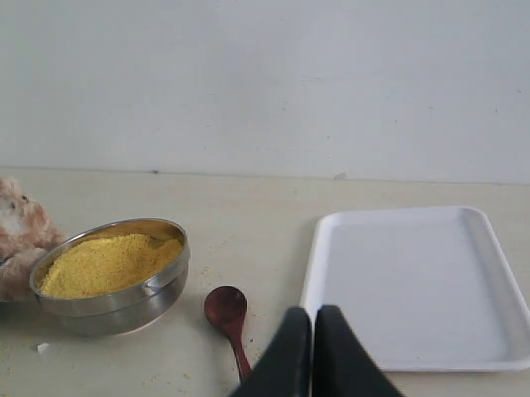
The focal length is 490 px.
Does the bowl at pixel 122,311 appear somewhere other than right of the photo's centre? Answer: yes
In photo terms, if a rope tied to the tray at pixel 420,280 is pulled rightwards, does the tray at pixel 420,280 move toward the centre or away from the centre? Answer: away from the centre
